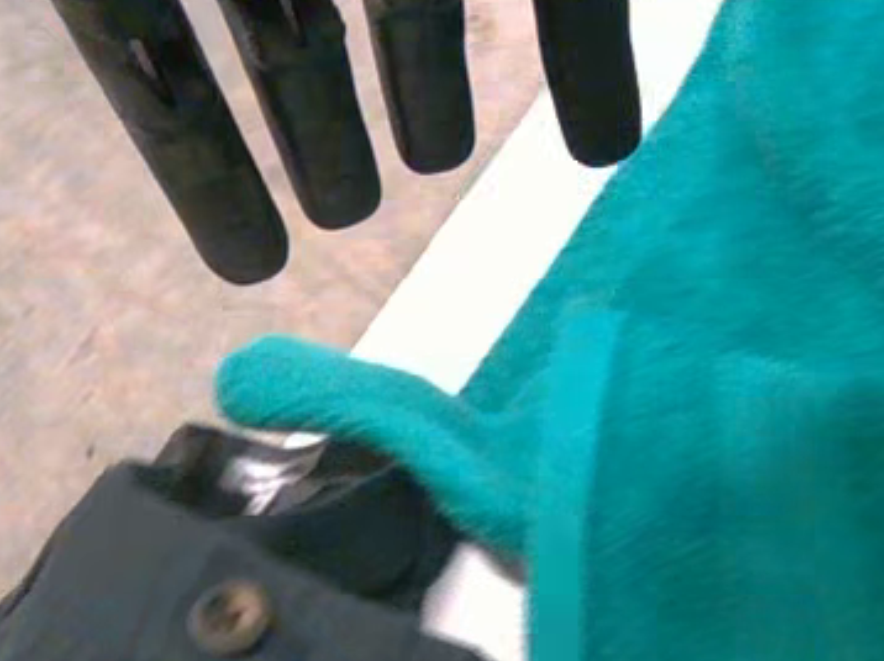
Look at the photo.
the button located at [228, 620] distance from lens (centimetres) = 23.0
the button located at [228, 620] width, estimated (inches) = 0.8
